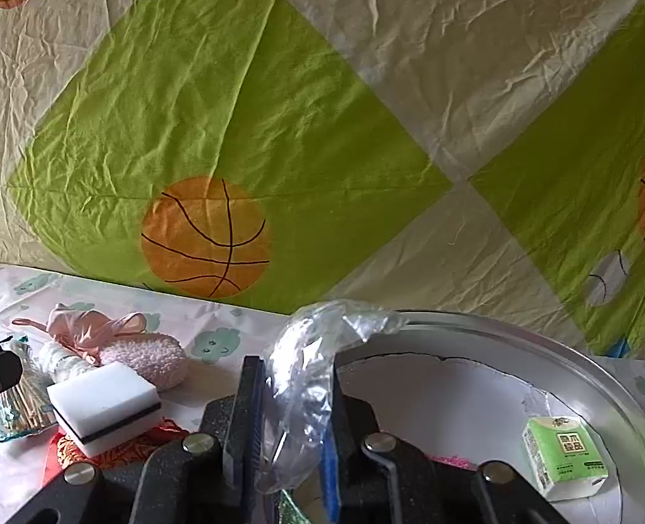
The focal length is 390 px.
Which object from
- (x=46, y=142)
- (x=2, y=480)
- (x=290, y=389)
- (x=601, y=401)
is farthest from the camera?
(x=46, y=142)

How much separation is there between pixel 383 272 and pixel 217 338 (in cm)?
18.6

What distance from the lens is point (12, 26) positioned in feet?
1.023

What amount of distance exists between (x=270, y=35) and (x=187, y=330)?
307 mm

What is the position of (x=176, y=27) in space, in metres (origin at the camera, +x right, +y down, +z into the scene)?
(-0.137, -0.233, 0.310)

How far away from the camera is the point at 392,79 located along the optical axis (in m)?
0.314

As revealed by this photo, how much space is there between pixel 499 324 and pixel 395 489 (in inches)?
11.67

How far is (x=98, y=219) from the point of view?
393 mm

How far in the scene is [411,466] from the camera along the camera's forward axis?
72 millimetres

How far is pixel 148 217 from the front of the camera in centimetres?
38.6

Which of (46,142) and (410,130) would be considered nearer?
(410,130)

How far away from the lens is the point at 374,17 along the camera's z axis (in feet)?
0.969

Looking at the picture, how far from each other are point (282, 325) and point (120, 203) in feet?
0.744

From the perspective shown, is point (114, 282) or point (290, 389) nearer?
point (290, 389)

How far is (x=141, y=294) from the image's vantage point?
0.439 m

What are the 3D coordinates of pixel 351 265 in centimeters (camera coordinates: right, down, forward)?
(3.1, 0.4, 40.7)

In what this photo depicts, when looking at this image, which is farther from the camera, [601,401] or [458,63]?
[458,63]

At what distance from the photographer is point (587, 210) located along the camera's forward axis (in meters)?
0.353

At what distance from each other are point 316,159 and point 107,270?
0.300 m

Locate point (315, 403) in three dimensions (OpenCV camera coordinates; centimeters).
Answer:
(-0.1, 3.7, 9.8)

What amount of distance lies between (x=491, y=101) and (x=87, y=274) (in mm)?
518

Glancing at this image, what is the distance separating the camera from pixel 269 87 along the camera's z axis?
12.83 inches

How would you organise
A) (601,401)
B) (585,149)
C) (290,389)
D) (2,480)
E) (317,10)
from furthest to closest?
(585,149) → (317,10) → (601,401) → (2,480) → (290,389)
